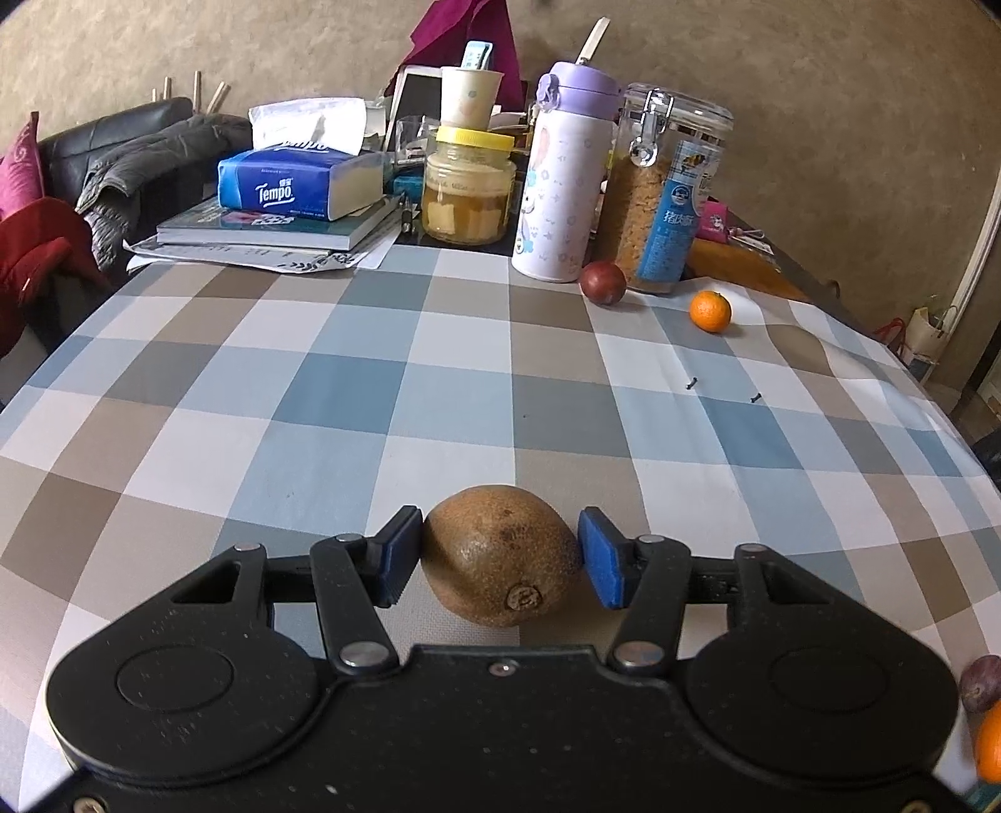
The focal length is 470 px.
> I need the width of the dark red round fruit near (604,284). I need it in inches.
About 1.6 in across.
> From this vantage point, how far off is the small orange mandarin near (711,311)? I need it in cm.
Roughly 36.0 cm from the viewpoint.
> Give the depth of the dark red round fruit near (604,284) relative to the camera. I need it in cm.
35.8 cm from the camera.
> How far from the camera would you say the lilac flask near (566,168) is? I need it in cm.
About 33.2 cm.
